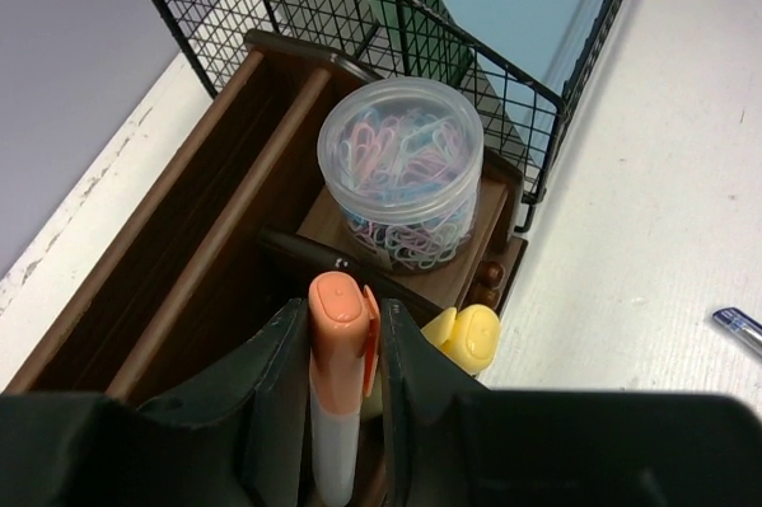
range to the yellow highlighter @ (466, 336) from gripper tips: 4.0cm
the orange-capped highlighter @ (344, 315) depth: 13.0cm
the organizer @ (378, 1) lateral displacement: Right: 1.2cm
